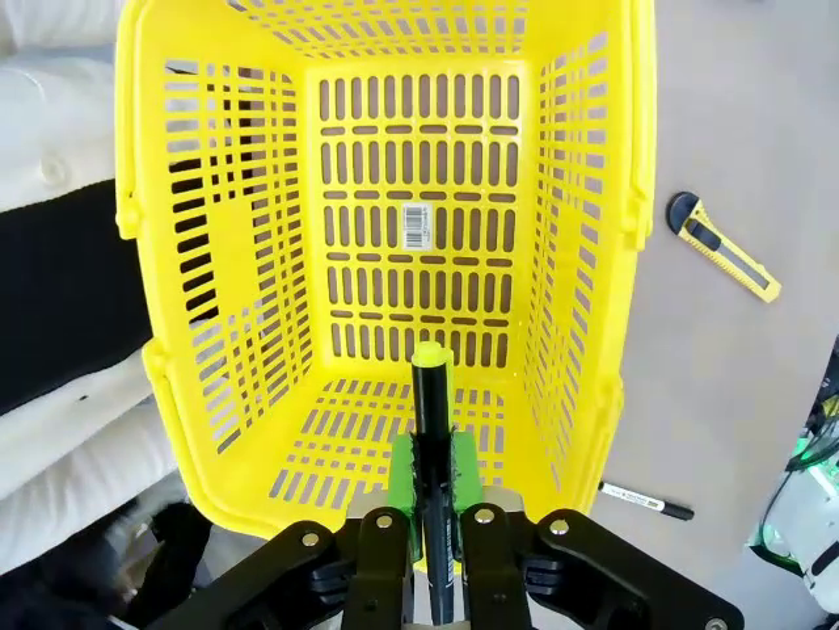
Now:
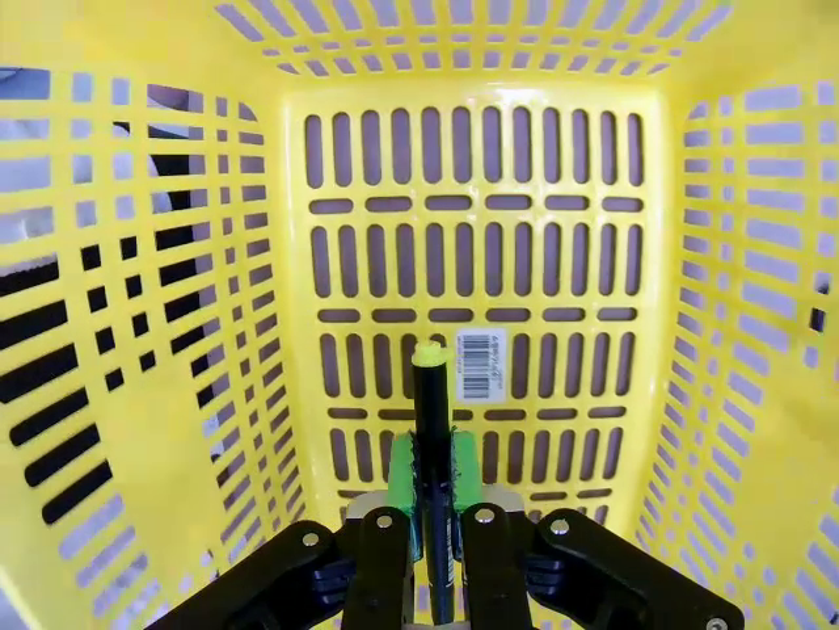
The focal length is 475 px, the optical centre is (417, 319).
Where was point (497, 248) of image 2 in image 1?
[427, 156]
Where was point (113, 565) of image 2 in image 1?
[201, 286]
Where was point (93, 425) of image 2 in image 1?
[206, 215]
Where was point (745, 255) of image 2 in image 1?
[553, 152]
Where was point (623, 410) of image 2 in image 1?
[510, 262]
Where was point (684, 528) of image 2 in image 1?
[541, 335]
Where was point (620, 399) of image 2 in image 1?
[507, 254]
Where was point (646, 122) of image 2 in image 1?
[521, 80]
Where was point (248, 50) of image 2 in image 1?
[286, 48]
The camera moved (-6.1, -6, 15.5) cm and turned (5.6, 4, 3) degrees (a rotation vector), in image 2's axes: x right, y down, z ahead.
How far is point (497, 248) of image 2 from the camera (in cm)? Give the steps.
Same point in image 1: (427, 156)
Lens distortion: small
Corrected for the turn = (427, 156) rotated by (-5.6, -4, -3) degrees = (387, 207)
Parallax in x = 387 - 497 = -110 px
Pixels from centre = 387 - 417 = -30 px
Depth = (focal length * move right - pixels from centre * move ahead) / parallax = (475 * (-6.1) - (-30) * 15.5) / (-110) = (-2897.5 - (-465)) / (-110) = -2432.5 / (-110) = 22.1 cm
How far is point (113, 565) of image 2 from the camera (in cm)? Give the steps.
Same point in image 1: (201, 286)
Lens distortion: too large to triangulate
Depth ~ 10.8 cm
